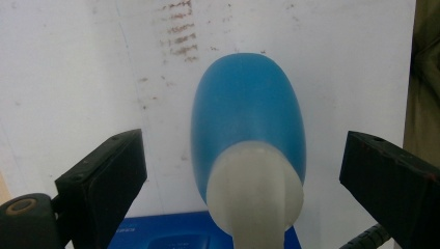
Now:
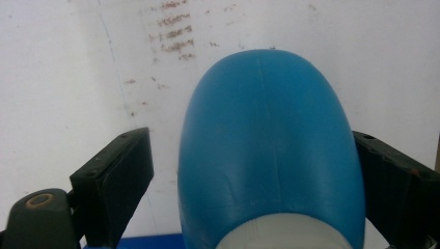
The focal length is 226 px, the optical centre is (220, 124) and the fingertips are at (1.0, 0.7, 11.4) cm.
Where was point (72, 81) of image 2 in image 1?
[94, 79]
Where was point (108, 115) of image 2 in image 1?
[124, 108]
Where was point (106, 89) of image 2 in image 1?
[122, 86]
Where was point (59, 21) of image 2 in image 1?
[86, 29]
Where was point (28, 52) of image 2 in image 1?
[58, 55]
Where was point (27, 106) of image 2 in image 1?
[55, 100]
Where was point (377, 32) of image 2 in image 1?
[349, 39]
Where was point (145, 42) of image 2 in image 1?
[157, 46]
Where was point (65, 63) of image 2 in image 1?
[89, 64]
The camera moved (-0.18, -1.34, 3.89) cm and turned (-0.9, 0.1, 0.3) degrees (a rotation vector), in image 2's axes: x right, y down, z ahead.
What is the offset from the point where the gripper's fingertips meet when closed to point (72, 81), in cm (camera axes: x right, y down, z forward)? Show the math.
Same point in image 1: (94, 79)
Lens distortion: small
Corrected for the turn = (94, 79) rotated by (0.9, -0.1, -0.3) degrees = (93, 76)
Parallax in x = 93 − 72 = 21 px
Pixels from centre = 93 − 220 = -127 px
Depth = (focal length × move right − pixels from centre × move ahead) ÷ parallax = (226 × (-0.18) − (-127) × 3.89) ÷ 21 = (-40.68 − (-494.03)) ÷ 21 = 453.35 ÷ 21 = 21.6 cm
Right of the camera ≈ -14.3 cm
Down from the camera ≈ -4.2 cm
Offset = (right, down, depth) − fingertips = (-14.3, -4.2, 21.6) − (1.0, 0.7, 11.4) = (-15.3, -4.9, 10.2) cm
Would closing now pinch that exact spot? no
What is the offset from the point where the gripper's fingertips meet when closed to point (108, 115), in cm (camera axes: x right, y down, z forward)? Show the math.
Same point in image 1: (124, 108)
Lens distortion: small
Corrected for the turn = (124, 108) rotated by (0.9, -0.1, -0.3) degrees = (123, 105)
Parallax in x = 123 − 108 = 15 px
Pixels from centre = 123 − 220 = -97 px
Depth = (focal length × move right − pixels from centre × move ahead) ÷ parallax = (226 × (-0.18) − (-97) × 3.89) ÷ 15 = (-40.68 − (-377.33)) ÷ 15 = 336.65 ÷ 15 = 22.4 cm
Right of the camera = (x − centre x) × depth ÷ focal length = (108 − 220) × 22.4 ÷ 226 = -11.1 cm
Down from the camera = (y − centre y) × depth ÷ focal length = (115 − 124) × 22.4 ÷ 226 = -0.9 cm
Offset = (right, down, depth) − fingertips = (-11.1, -0.9, 22.4) − (1.0, 0.7, 11.4) = (-12.1, -1.6, 11.0) cm
Would closing now pinch that exact spot? no
